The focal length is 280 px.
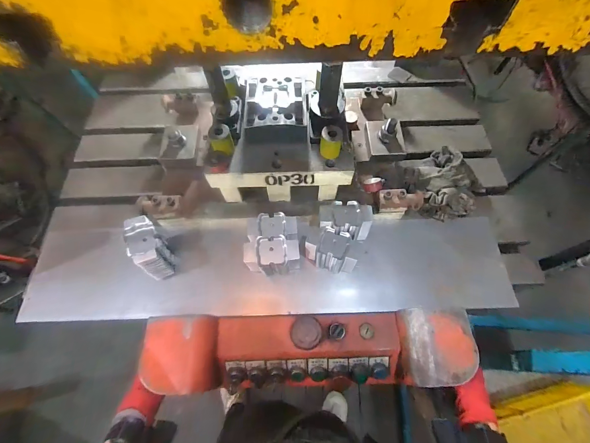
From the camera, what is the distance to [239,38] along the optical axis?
194 millimetres

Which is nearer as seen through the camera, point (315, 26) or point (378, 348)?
point (315, 26)

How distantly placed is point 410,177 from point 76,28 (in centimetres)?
64.4

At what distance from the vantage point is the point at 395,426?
1.142 metres

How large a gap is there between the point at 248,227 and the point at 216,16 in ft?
1.397

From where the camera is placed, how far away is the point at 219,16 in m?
0.182

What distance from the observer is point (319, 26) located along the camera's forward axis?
188 mm

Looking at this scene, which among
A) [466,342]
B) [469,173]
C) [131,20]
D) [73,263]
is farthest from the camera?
[469,173]

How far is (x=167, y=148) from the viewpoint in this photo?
2.088 feet

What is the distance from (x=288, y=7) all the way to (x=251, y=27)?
0.028 meters

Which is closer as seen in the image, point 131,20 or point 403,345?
point 131,20

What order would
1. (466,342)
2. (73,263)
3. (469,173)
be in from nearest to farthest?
(466,342), (73,263), (469,173)

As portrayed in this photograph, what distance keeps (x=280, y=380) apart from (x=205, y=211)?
1.262 feet

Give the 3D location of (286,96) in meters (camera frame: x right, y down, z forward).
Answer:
(-0.017, -0.244, 0.546)

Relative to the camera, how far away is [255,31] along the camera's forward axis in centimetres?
19.0

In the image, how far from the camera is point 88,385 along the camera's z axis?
1.510 m

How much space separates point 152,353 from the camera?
492 mm

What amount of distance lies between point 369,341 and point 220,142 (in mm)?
480

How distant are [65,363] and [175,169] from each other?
1558 millimetres

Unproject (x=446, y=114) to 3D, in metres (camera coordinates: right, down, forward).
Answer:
(0.415, -0.292, 0.766)

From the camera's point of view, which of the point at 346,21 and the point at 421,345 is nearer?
the point at 346,21

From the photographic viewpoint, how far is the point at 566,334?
119.8 centimetres

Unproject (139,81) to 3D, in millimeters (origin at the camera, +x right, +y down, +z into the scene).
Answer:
(-471, -426, 851)
